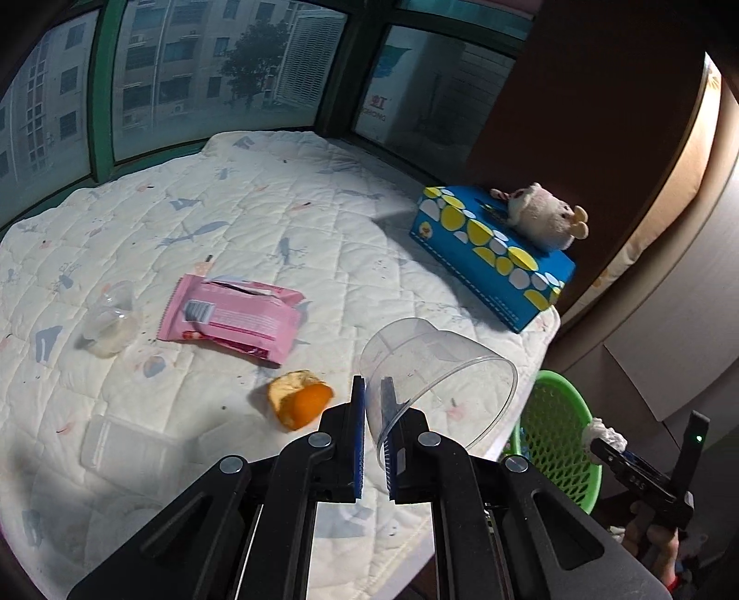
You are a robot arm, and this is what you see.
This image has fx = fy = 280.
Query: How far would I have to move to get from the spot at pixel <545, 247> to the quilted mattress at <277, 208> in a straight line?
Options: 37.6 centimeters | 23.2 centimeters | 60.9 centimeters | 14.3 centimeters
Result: 37.6 centimeters
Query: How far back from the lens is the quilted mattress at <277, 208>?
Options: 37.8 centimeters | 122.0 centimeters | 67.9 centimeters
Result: 37.8 centimeters
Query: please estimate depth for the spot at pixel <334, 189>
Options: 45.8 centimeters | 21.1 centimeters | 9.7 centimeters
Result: 45.8 centimeters
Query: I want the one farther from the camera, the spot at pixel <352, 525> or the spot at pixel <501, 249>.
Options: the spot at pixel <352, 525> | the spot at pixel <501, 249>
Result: the spot at pixel <501, 249>
